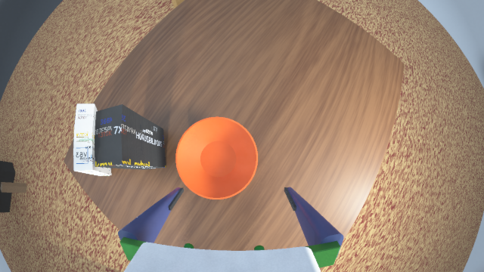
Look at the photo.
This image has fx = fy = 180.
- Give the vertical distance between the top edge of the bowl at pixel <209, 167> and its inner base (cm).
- about 3 centimetres
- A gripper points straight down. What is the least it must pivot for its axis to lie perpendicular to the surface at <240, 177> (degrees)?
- about 45 degrees
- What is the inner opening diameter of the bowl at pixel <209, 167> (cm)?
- about 12 centimetres
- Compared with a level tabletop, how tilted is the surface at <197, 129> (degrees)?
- about 50 degrees
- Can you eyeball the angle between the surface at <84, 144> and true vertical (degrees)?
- about 58 degrees
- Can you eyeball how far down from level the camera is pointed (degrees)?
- about 79 degrees
